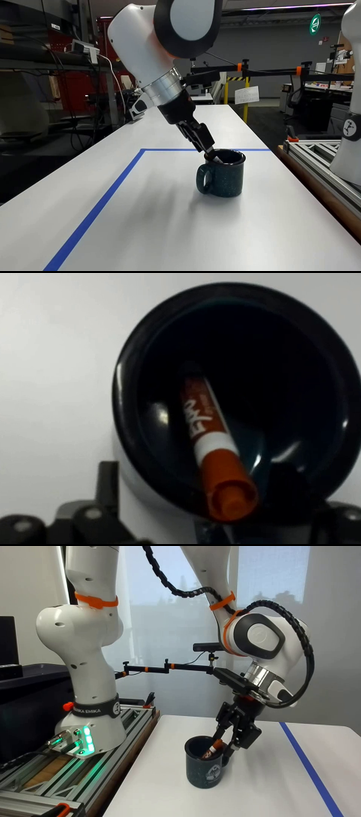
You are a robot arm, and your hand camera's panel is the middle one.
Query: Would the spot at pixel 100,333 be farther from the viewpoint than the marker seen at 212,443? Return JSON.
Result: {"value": true}
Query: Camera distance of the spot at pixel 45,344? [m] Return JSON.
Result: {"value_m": 0.274}
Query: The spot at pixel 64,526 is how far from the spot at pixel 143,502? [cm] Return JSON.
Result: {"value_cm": 14.6}
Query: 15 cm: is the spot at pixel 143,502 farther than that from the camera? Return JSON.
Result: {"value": true}
